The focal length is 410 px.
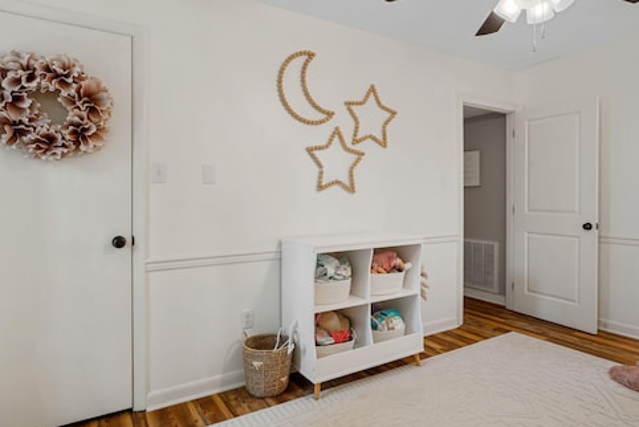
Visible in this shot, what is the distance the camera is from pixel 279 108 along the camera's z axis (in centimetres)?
263

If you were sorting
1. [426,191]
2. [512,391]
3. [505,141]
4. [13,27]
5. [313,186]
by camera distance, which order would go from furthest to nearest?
[505,141] > [426,191] > [313,186] > [512,391] > [13,27]

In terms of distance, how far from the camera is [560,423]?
1.98 meters

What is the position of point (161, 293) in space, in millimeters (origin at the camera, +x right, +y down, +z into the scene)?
(-853, 432, 2313)

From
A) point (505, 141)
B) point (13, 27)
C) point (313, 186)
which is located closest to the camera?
point (13, 27)

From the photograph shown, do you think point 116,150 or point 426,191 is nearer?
point 116,150

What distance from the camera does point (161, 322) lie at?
91.5 inches

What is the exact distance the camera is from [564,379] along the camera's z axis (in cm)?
244

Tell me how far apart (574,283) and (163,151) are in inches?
132

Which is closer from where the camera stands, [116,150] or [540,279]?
[116,150]

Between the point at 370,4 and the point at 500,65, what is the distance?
1.77m

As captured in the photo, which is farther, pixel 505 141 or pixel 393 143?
pixel 505 141

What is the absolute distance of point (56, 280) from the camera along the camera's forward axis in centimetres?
210

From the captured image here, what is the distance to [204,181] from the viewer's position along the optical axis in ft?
7.93

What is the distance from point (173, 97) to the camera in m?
2.31

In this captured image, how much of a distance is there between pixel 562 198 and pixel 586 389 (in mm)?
1723

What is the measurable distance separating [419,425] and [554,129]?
2811 millimetres

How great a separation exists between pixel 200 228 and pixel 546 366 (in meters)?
2.37

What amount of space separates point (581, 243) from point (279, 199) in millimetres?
2579

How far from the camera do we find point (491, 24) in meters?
2.05

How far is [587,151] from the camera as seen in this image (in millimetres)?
3240

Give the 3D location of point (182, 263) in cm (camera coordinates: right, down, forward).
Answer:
(-76, 27, 235)

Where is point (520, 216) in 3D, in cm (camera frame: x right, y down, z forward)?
(194, 3, 381)
